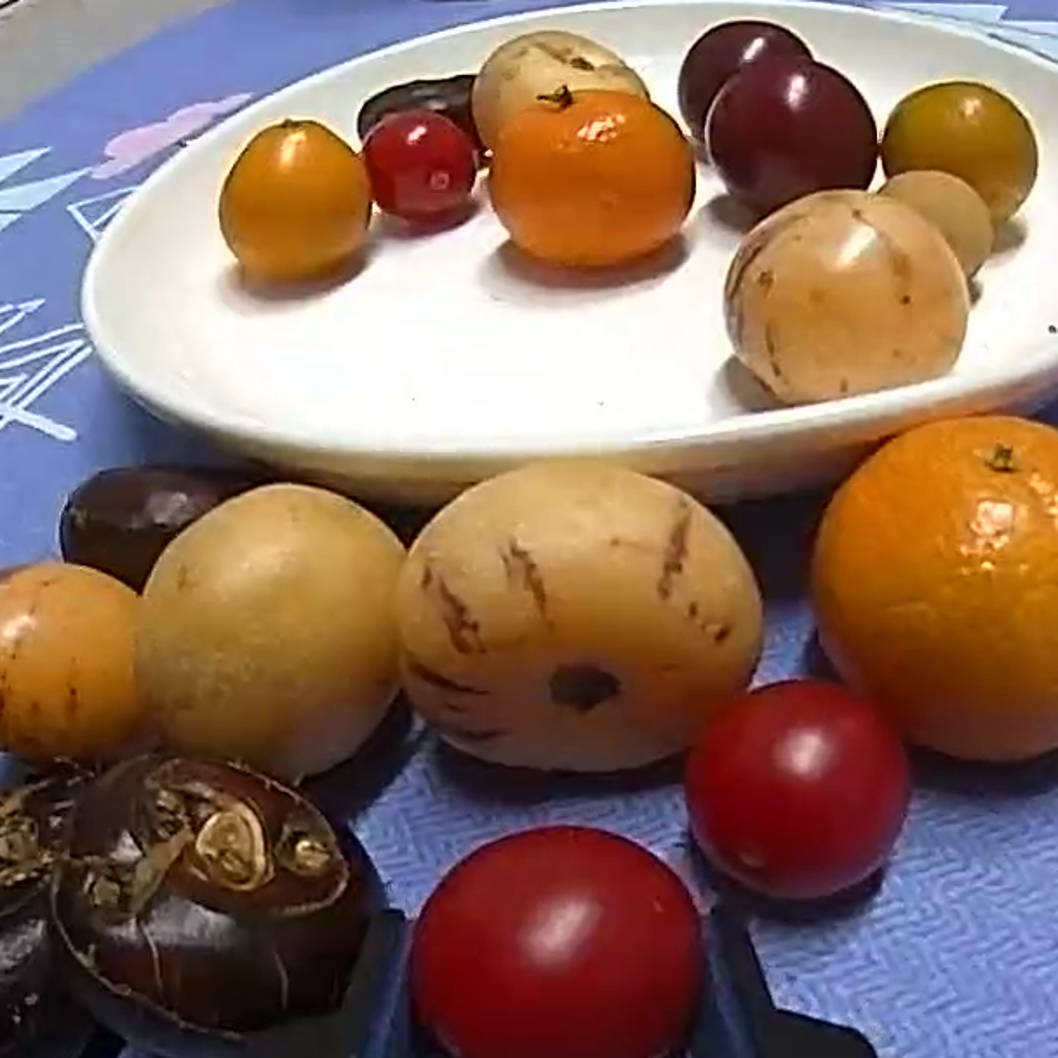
Would pushing the dark fruit at x=214, y=912 away from the tan fruit at x=571, y=613 send it rightward in this image?
=> No
Mirror this picture across its vertical midline: is the dark fruit at x=214, y=912 now right or left of centre?
=> Right
